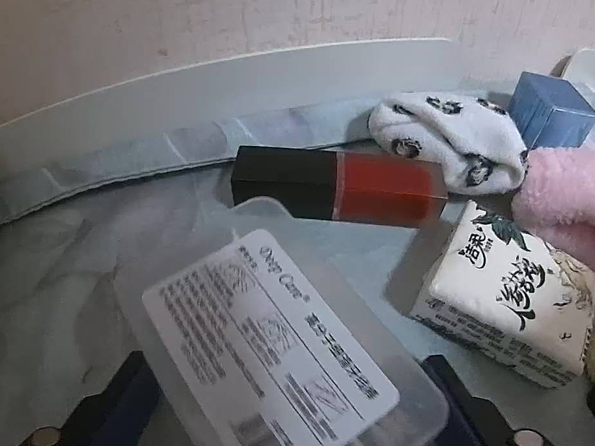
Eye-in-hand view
Would swinging the camera left bring the lip gloss tube closer to the middle of the image?
Answer:
no
The pink plush toy would fall on which page of a book spread, right or left, if the image is printed mirrored?
Answer:
left
Starting at the lip gloss tube in the picture, which direction, right or left, leads horizontally to the pink plush toy?
Answer:
right
